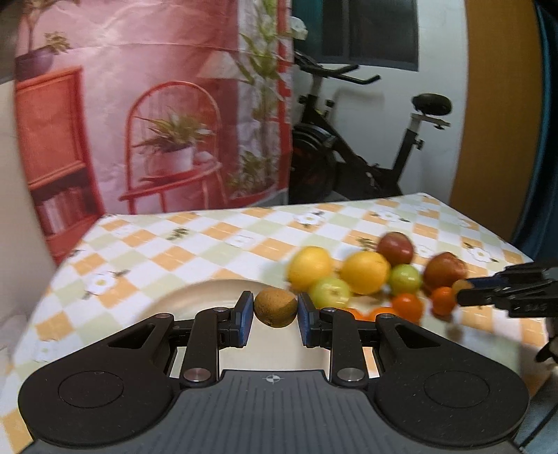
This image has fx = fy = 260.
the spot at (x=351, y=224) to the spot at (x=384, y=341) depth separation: 16.5 inches
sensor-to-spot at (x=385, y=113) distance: 51.8 inches
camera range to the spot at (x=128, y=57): 22.0 inches
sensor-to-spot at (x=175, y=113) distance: 30.9 inches
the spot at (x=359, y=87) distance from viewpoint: 53.1 inches
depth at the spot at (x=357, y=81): 50.0 inches
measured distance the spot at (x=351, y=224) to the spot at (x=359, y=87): 50.4 inches
